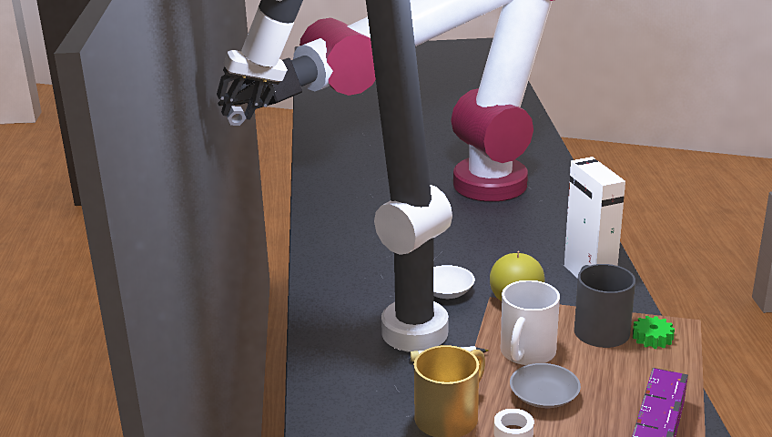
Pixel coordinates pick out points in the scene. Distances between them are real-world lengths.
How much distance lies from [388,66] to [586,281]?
17.10 inches

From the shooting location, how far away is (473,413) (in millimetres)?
1258

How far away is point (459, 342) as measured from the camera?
4.713ft

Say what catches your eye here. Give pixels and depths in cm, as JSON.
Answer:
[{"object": "box", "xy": [593, 215], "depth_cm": 149.8}]

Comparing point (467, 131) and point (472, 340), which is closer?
point (472, 340)

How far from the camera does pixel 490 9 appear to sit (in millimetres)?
1717

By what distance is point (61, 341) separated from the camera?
8.925 ft

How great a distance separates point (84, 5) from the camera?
10.263 ft

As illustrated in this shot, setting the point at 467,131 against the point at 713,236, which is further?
the point at 713,236

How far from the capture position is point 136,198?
1008 mm

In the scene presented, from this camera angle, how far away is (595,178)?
1474 mm

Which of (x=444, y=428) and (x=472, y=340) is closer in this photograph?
(x=444, y=428)

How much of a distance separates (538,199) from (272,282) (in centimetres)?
130.5

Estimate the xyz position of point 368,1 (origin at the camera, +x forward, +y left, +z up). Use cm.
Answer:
(124.5, 2.2, 26.4)

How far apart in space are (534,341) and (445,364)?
0.470 ft

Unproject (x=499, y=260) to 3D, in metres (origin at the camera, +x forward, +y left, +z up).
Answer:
(1.504, -0.166, -0.062)

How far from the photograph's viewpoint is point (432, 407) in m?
1.238

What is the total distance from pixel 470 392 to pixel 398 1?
18.88 inches
